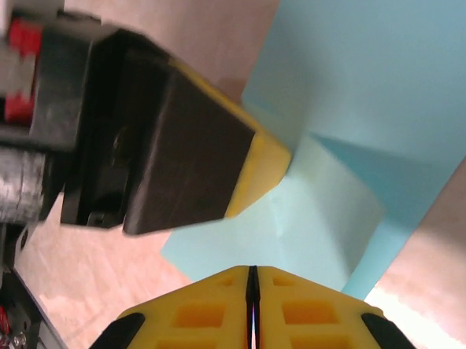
gripper-frame vertical shift to the thin turquoise paper sheet at (380,65) (meters):
up by 0.055
left/right shift for the thin turquoise paper sheet at (380,65) (meters):
right by 0.049
gripper approach offset of the thin turquoise paper sheet at (380,65) (meters):
0.054
